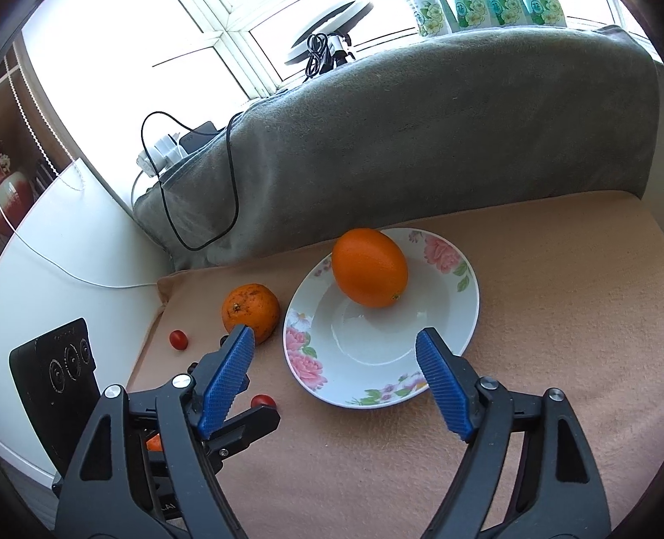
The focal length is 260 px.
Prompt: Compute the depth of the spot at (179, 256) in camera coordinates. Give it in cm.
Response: The camera sees the spot at (179, 256) at a depth of 47.2 cm.

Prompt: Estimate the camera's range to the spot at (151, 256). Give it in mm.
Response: The camera is separated from the spot at (151, 256) by 466 mm.

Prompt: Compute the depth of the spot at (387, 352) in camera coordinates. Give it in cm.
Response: Along the camera's viewing axis, the spot at (387, 352) is 20.8 cm out.

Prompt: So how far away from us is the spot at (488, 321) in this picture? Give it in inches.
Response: Relative to the camera, the spot at (488, 321) sits at a depth of 7.1 in.

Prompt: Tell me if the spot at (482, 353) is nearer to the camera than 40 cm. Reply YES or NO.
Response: YES.

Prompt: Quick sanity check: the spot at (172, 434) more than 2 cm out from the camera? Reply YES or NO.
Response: YES.

